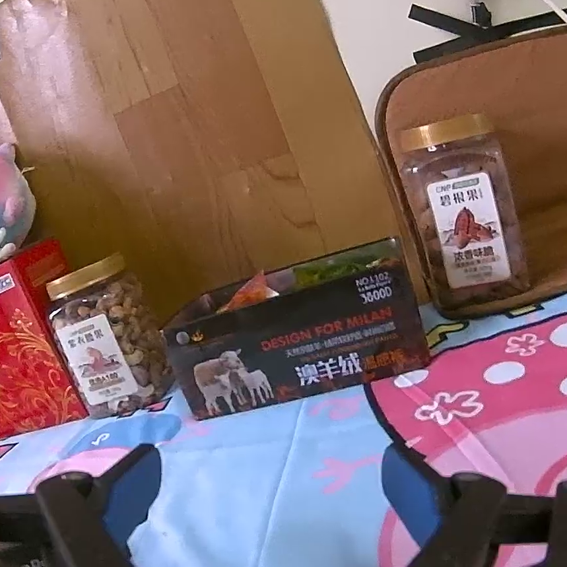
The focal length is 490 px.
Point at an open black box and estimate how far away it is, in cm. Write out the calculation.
Pixel: (299, 342)
Edges: (172, 367), (416, 300)
Size in pixels = √((416 - 172)² + (367 - 300)²) = 253 px
Actual size ≈ 19.7 cm
Depth = focal length · actual size / size in pixels = 490 · 19.7 / 253 = 38.2 cm
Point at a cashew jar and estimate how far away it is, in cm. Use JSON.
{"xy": [111, 338], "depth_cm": 46.3}
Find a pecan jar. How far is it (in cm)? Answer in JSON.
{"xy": [464, 216], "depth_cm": 39.1}
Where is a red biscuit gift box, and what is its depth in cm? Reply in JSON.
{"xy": [2, 355], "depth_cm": 50.0}
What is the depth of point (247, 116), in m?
0.495
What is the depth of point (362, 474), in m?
0.263
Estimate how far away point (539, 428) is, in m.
0.234
